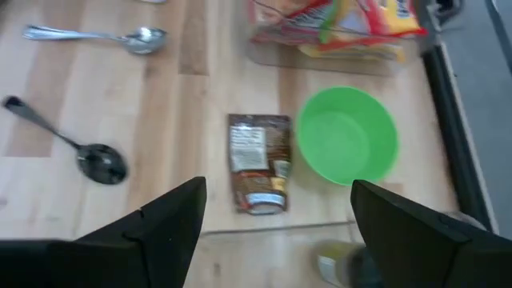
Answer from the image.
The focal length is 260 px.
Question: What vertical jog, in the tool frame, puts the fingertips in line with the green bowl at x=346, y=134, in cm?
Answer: Down: 4.9 centimeters.

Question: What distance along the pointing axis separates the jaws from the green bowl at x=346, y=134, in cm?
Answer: 22.5 centimeters.

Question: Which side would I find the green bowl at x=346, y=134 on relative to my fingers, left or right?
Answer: Right.

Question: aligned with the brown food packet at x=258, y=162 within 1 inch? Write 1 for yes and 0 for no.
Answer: 0

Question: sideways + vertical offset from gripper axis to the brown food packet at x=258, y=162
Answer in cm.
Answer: Left: 0.9 centimeters, down: 7.0 centimeters.

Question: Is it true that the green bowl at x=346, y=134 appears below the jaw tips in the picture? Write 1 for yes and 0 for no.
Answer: 0.

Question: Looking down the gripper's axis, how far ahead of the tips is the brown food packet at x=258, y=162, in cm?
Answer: 18.0 centimeters.

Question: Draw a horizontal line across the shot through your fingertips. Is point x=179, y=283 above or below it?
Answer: Below.

